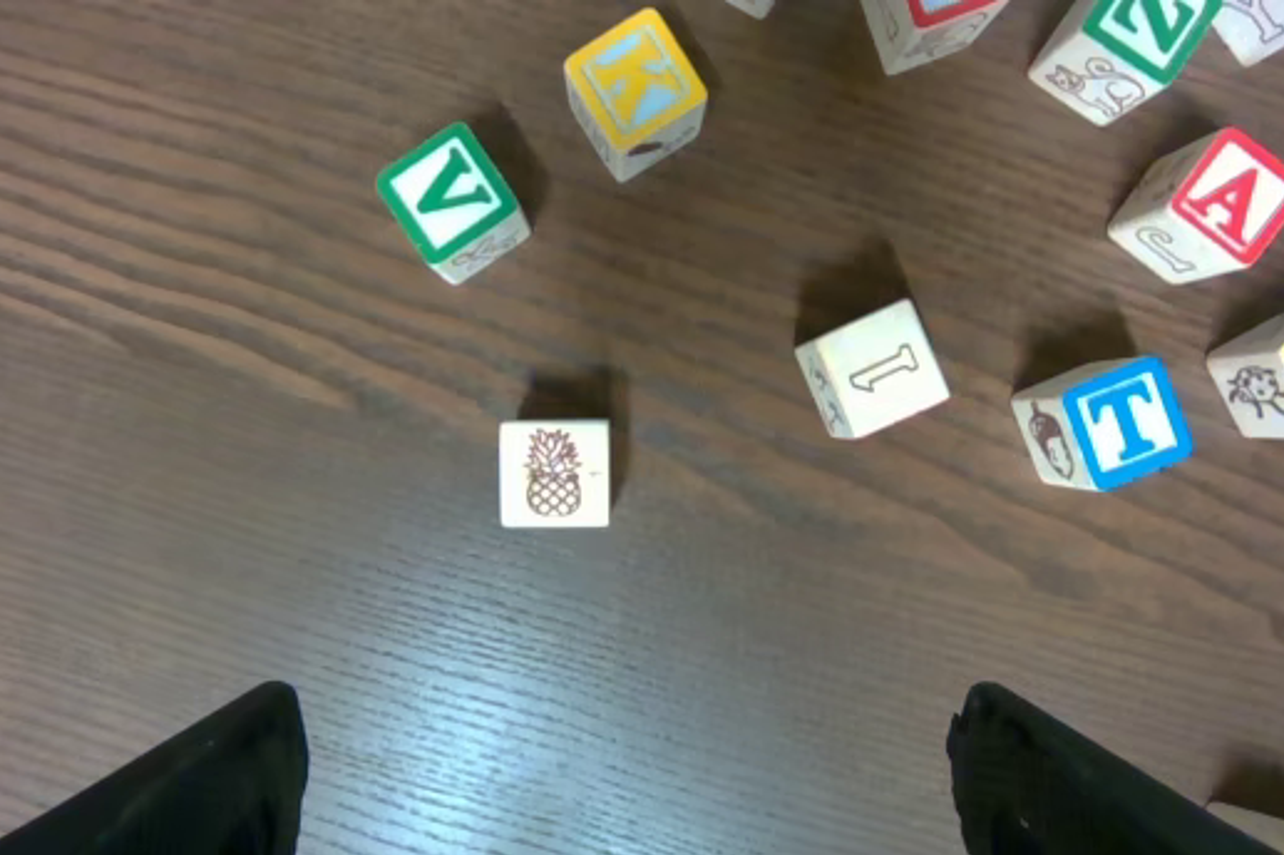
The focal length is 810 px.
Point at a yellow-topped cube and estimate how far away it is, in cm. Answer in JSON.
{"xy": [634, 88], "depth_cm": 22.1}
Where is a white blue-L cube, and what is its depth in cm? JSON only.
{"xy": [1103, 426], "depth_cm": 22.4}
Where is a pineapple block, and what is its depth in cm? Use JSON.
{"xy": [552, 448], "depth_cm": 22.4}
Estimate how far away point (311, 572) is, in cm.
25.7
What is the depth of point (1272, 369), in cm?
22.9
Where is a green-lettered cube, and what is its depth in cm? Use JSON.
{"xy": [453, 202], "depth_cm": 22.2}
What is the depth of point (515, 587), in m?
0.26
